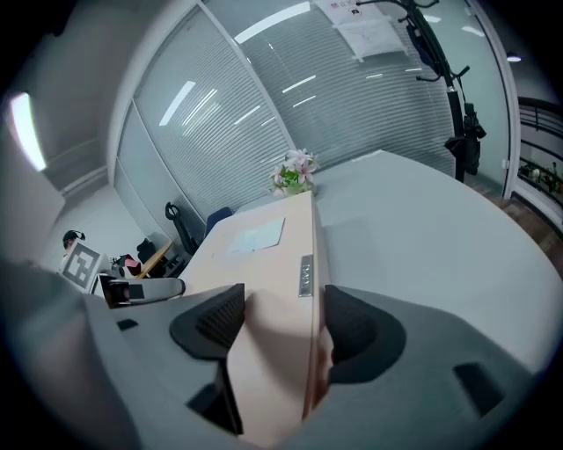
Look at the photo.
Question: How much extra distance from the camera does the point at <381, 116> have compared with the point at <303, 272>?
Answer: 14.6 in

Question: I want to know how far the point at <251, 228> is from the camera.
Answer: 6.5 in

Question: Please report the distance between the lens and the point at <360, 183>.
Answer: 15.3 in

